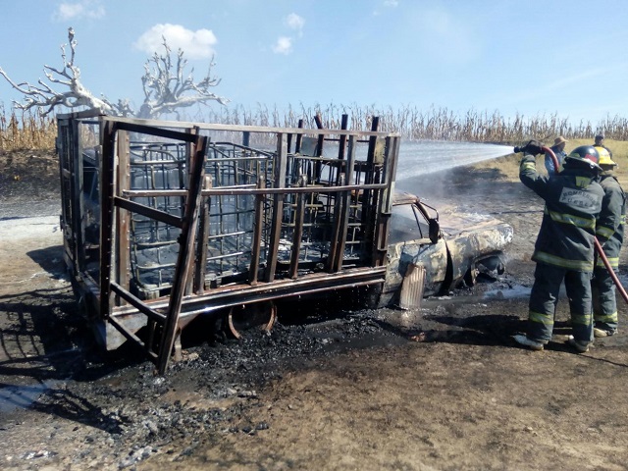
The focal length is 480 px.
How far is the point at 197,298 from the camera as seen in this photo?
4.16 metres

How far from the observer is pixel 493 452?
10.4 ft

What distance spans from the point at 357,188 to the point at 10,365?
3627 millimetres

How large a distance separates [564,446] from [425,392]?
3.47ft

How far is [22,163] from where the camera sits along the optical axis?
15023 millimetres

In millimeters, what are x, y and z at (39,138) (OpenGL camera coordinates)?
(-9538, 3361, -16578)

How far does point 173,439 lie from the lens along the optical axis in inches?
128

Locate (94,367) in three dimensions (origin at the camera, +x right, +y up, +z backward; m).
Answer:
(-1.99, -1.20, -4.32)

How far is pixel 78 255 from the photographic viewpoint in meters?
4.48

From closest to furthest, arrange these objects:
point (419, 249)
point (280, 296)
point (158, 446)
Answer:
point (158, 446)
point (280, 296)
point (419, 249)

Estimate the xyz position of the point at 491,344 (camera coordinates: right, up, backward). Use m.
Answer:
(1.88, -1.16, -5.06)

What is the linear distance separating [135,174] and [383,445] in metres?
4.34

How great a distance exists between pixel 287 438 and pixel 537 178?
3.67 meters

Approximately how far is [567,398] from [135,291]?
3762mm

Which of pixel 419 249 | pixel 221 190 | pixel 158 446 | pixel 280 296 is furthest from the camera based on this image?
pixel 419 249

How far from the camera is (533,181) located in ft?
16.5

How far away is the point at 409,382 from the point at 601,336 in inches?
108

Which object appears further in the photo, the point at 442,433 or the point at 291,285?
the point at 291,285

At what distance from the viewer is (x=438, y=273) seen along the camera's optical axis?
6070 mm

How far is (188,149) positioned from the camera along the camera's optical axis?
3.84 m

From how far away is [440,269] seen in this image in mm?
6070

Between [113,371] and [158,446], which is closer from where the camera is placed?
[158,446]

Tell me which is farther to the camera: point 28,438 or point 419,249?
point 419,249
